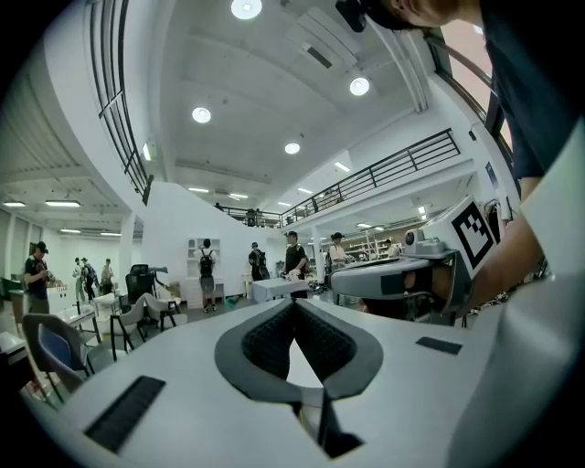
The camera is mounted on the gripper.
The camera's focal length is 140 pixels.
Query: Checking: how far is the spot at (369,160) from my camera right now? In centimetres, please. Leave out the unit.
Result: 448.7
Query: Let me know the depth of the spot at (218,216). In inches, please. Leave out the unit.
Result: 180.1
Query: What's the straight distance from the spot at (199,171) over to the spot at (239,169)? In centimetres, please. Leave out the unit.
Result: 236.5
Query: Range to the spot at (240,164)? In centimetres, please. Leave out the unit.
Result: 707.1
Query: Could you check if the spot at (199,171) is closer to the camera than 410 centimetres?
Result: nope
